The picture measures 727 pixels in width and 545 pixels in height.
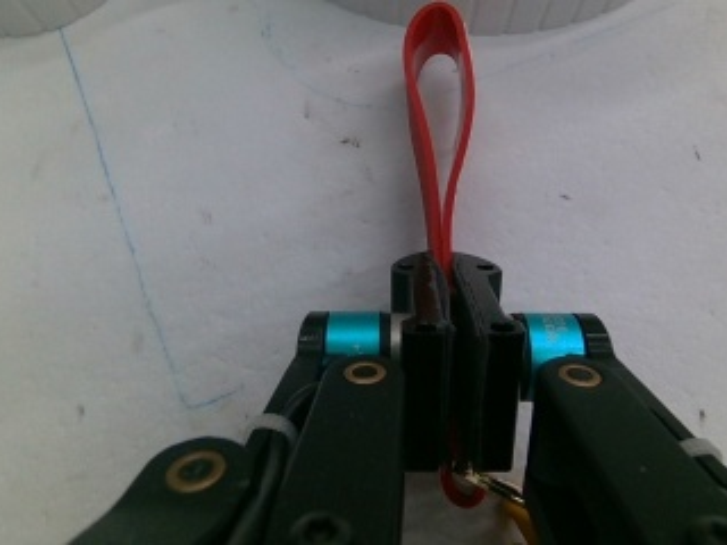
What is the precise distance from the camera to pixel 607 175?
12.2 centimetres

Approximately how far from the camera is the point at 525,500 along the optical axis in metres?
0.077

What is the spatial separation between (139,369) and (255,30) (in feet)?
0.318

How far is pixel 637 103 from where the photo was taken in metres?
0.129

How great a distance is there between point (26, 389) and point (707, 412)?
5.92 inches

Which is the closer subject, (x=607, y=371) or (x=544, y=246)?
(x=607, y=371)

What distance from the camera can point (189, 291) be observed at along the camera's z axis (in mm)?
117

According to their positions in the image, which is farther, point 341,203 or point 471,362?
point 341,203

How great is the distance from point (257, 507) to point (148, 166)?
10.0cm

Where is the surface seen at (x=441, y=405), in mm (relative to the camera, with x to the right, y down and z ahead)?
(13, 21, 78)

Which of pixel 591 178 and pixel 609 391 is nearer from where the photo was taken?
pixel 609 391

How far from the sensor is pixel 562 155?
125mm

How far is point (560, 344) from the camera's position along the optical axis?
7.8 centimetres

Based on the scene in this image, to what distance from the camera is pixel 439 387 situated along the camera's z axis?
3.05 inches

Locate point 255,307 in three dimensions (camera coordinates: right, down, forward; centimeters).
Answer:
(-2.5, 0.8, 11.5)

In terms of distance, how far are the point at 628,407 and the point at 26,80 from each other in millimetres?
164

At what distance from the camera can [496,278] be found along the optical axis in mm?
90
